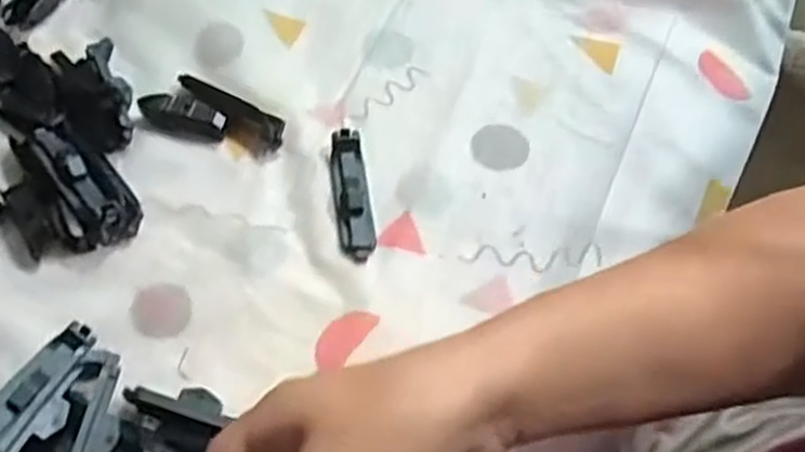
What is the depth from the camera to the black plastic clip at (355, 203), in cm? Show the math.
Opposite edges: (341, 128), (361, 262)
True span across the view: about 7.3 cm
Span in pixels = sqrt((361 - 341)^2 + (262 - 128)^2) = 135 px
Focal length: about 830 px
Distance = focal length * true span / span in pixels = 830 * 7.3 / 135 = 44.9 cm
